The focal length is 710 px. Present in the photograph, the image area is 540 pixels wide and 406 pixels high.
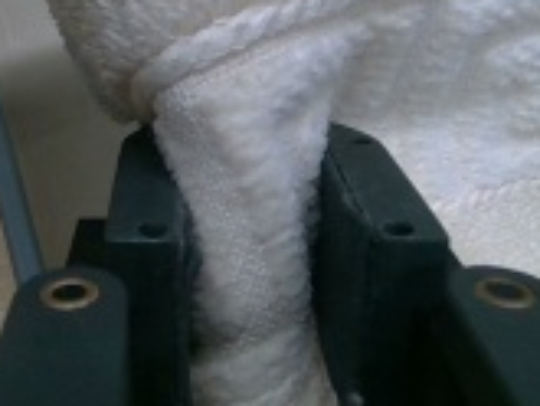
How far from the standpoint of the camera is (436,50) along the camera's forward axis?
0.106 meters

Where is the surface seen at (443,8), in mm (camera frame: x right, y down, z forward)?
(24, -28, 102)

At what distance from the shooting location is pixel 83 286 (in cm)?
7.0

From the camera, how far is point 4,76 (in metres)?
0.227

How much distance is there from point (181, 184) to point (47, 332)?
0.101ft

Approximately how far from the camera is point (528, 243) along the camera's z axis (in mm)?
121

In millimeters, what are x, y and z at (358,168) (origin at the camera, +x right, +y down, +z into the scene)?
(11, -4, 91)

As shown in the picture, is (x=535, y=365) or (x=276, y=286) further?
(x=276, y=286)

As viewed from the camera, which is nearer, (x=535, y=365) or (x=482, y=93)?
(x=535, y=365)

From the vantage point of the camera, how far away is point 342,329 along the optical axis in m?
0.087

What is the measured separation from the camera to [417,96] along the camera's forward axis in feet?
0.365

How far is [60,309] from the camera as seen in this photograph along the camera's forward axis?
0.066 meters

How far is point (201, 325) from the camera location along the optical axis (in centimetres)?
9.1

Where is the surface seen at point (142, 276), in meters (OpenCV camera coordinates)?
(-0.014, 0.008, 0.076)

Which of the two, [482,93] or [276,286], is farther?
[482,93]

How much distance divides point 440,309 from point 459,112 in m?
0.049

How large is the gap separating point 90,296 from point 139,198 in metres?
0.017

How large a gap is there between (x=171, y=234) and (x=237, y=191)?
0.52 inches

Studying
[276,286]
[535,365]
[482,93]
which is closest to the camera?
[535,365]

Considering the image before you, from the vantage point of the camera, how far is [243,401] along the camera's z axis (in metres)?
0.092

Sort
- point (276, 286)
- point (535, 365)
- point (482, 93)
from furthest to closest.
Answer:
point (482, 93) → point (276, 286) → point (535, 365)
